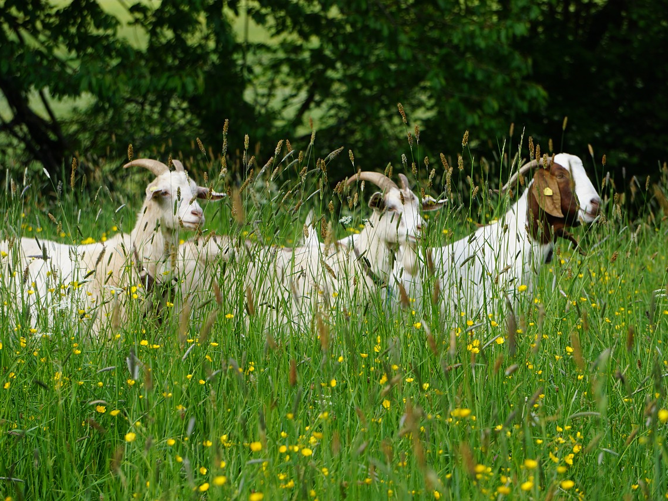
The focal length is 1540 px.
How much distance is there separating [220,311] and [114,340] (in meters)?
0.56

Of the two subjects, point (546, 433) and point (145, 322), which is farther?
point (145, 322)

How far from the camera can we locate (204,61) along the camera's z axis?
18718 mm

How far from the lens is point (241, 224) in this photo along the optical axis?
6.20 m

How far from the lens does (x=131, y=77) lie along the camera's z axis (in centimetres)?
1723

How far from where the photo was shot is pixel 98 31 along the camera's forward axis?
1855cm

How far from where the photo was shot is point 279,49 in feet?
67.5

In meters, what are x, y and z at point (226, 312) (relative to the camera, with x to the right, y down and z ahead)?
(-0.44, 0.25, 6.28)

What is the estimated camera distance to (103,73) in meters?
16.5

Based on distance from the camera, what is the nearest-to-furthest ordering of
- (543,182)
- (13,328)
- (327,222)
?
1. (13,328)
2. (327,222)
3. (543,182)

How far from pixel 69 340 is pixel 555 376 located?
1.82 meters

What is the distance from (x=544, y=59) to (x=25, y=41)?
30.3 ft

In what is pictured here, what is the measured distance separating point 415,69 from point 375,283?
13286 mm

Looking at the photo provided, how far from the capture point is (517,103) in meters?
19.6

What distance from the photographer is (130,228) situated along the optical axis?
11780mm

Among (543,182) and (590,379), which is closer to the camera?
(590,379)

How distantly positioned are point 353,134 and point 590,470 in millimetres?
17365

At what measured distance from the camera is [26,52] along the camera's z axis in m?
16.7

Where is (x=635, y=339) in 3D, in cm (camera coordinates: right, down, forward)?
(127, 38, 649)

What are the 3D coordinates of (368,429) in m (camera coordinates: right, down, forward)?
(0.10, 0.51, 4.36)

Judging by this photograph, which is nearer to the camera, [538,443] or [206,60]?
[538,443]

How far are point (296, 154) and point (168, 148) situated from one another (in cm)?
178

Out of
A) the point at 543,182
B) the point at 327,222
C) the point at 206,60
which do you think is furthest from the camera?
the point at 206,60
